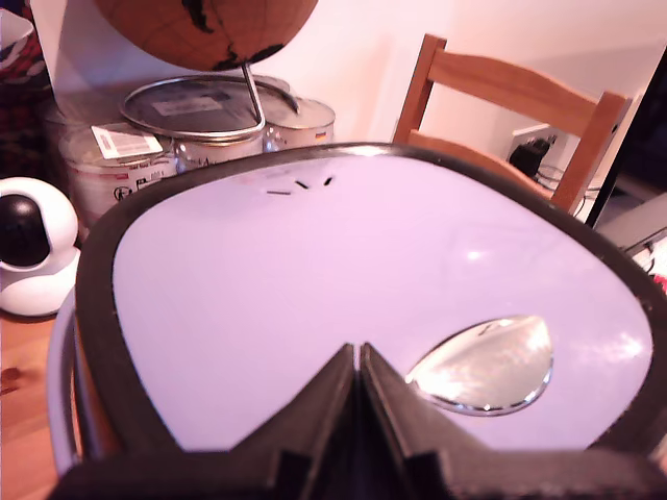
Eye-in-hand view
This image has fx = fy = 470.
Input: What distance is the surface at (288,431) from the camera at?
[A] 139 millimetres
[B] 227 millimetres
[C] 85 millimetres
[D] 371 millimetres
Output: [C]
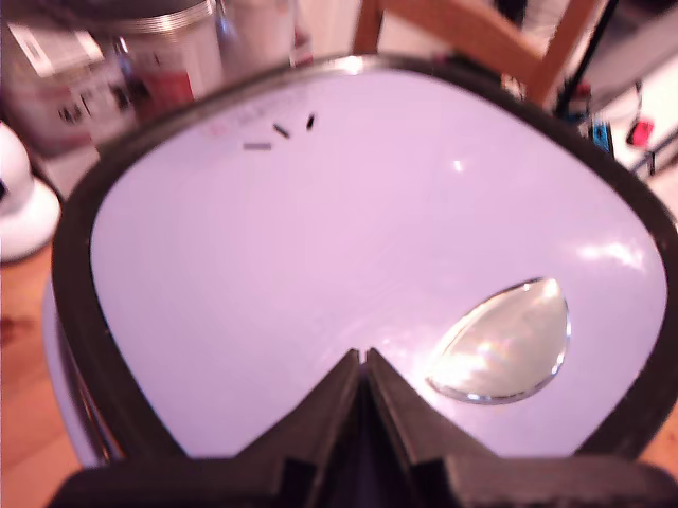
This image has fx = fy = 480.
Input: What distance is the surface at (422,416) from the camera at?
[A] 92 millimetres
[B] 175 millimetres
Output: [A]
